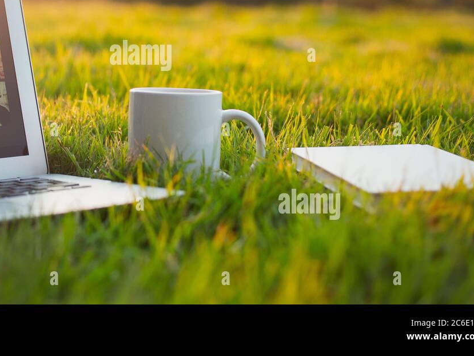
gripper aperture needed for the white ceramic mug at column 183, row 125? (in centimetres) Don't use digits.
Seven centimetres.
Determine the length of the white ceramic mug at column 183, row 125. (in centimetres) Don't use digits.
Twelve centimetres.
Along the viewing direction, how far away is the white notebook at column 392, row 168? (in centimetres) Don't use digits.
Seventy-four centimetres.
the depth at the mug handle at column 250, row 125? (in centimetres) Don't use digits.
Eighty-one centimetres.
